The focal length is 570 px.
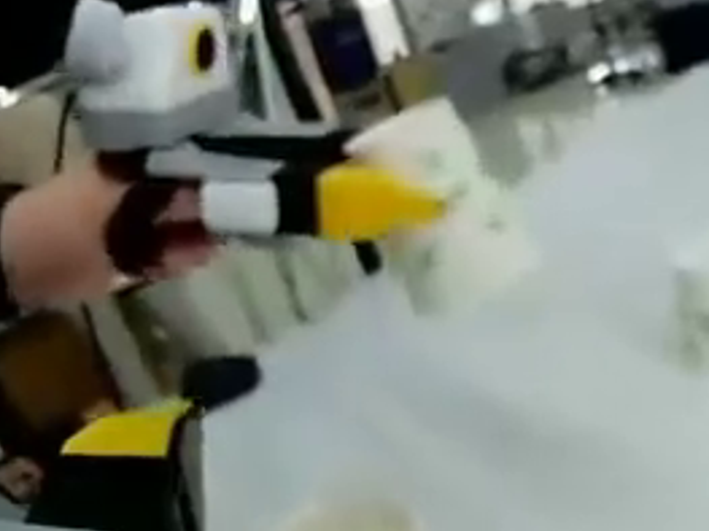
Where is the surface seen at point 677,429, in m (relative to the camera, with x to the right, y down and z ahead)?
(0.188, 0.109, 0.299)

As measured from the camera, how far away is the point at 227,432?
1.775 feet

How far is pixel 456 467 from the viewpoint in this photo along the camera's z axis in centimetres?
37.1

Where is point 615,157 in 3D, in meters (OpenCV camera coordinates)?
(0.379, -0.154, 0.760)

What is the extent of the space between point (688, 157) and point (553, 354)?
1.345 feet

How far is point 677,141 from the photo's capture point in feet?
2.33

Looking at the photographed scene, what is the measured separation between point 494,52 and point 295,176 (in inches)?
223.47

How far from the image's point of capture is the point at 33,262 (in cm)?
26.2

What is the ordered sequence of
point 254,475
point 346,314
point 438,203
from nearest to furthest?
point 438,203 → point 254,475 → point 346,314

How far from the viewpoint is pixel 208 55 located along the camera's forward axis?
0.887ft

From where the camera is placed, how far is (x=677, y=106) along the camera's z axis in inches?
33.48

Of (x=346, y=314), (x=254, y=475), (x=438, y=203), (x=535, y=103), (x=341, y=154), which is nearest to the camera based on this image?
(x=438, y=203)

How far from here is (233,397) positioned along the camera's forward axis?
59.8 centimetres

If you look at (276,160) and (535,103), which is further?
(535,103)

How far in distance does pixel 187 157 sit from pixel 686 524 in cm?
30.4

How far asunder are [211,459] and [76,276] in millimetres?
297

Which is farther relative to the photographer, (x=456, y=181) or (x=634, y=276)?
(x=634, y=276)

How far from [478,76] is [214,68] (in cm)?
551.4

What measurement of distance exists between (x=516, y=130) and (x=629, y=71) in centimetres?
136.5

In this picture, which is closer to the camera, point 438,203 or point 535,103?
point 438,203

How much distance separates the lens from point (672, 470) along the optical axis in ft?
0.91

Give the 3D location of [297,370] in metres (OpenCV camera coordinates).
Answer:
(-0.063, 0.111, 0.601)

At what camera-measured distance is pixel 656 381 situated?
346mm
